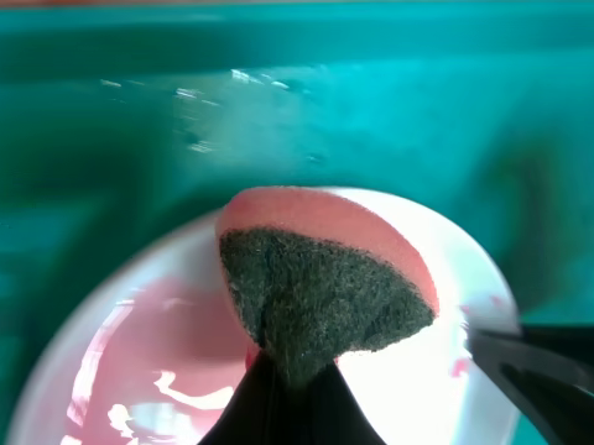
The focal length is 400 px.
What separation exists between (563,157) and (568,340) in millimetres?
81

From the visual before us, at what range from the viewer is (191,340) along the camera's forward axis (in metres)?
0.134

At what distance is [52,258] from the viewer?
0.393ft

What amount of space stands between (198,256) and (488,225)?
0.121 m

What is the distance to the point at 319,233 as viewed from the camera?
0.277ft

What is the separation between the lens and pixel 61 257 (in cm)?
12.1

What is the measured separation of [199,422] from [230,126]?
10.2cm

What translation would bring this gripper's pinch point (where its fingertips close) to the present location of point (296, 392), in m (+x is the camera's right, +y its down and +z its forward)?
(0.002, -0.002, -0.020)

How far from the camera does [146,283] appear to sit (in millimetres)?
126

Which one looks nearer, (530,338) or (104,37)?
(104,37)

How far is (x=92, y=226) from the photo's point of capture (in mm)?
121

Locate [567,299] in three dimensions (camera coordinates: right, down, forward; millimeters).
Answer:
(134, 38, 199)

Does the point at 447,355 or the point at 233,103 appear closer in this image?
the point at 233,103

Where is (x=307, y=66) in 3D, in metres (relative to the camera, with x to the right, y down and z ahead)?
(0.003, -0.051, 0.131)

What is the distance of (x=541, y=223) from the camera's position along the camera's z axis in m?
0.181

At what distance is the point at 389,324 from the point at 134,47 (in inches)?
3.91

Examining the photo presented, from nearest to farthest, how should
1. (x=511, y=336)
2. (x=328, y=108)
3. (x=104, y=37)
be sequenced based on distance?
(x=104, y=37), (x=328, y=108), (x=511, y=336)

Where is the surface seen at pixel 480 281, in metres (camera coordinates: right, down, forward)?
(0.075, 0.024, 0.165)

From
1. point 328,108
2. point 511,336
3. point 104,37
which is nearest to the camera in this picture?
point 104,37

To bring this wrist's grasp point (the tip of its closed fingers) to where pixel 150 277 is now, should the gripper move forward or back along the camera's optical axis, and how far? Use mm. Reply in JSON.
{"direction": "forward", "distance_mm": 31}

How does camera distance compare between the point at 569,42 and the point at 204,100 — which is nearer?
the point at 204,100

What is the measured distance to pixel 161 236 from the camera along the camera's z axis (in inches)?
5.08

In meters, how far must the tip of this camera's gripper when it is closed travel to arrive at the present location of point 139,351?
0.061

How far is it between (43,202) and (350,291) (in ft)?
0.306

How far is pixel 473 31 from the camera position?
5.62 inches

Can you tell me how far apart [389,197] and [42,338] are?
0.413 feet

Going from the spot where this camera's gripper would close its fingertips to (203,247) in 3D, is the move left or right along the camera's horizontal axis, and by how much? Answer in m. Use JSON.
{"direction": "left", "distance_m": 0.028}
